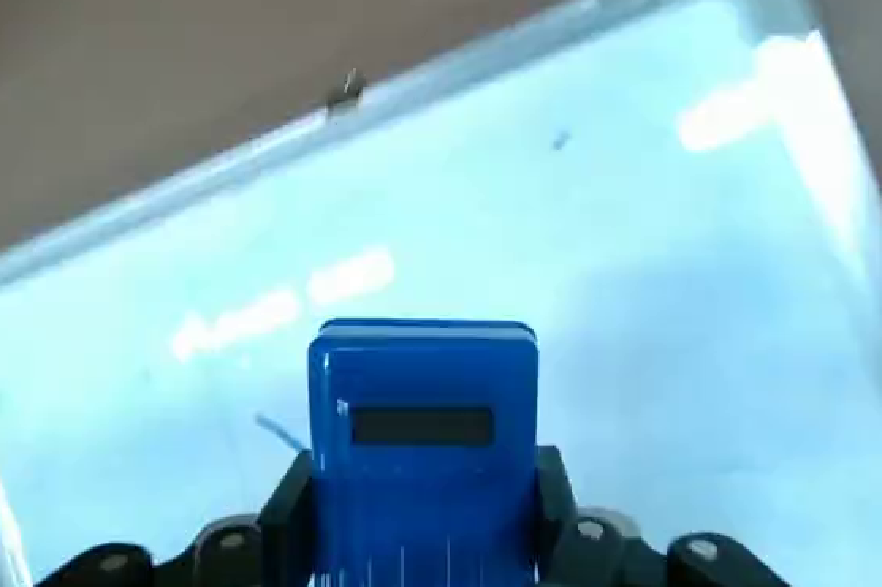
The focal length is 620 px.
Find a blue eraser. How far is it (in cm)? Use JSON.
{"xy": [423, 405], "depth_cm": 13.3}
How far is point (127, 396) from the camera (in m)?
0.293
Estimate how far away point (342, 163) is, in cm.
25.9
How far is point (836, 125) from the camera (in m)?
0.209
